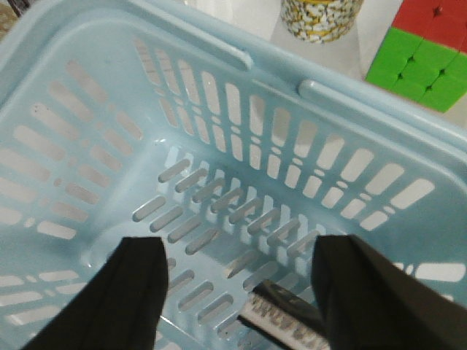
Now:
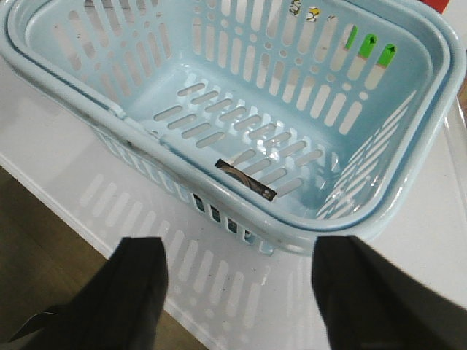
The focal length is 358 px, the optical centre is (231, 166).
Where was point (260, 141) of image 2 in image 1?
[263, 238]
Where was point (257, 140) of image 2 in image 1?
[258, 236]
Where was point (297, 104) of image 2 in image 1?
[304, 191]
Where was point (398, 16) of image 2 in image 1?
[438, 153]
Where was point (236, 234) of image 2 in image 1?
out of view
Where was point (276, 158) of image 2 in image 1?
[284, 260]
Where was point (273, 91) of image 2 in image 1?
[272, 175]
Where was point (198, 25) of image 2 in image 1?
[167, 105]
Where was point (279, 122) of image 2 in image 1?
[284, 207]
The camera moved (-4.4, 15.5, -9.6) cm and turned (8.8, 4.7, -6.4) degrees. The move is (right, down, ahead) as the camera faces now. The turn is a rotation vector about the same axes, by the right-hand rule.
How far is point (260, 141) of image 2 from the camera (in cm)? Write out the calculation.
Same point in image 1: (263, 238)
Lens distortion: small
Without the rotation = (263, 238) rotated by (-8.8, -4.7, 6.4) degrees = (223, 299)
Disparity in y = 299 - 141 = 158 px
Pixels from centre = 299 - 166 = 133 px
Depth = (focal length * move down - pixels from centre * move ahead) / disparity = (358 * 15.5 - 133 * (-9.6)) / 158 = (5549 - (-1276.8)) / 158 = 6825.8 / 158 = 43.2 cm
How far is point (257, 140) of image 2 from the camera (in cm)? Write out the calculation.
Same point in image 1: (258, 236)
Lens distortion: small
Without the rotation = (258, 236) rotated by (-8.8, -4.7, 6.4) degrees = (218, 296)
Disparity in y = 296 - 140 = 156 px
Pixels from centre = 296 - 166 = 130 px
Depth = (focal length * move down - pixels from centre * move ahead) / disparity = (358 * 15.5 - 130 * (-9.6)) / 156 = (5549 - (-1248)) / 156 = 6797 / 156 = 43.6 cm
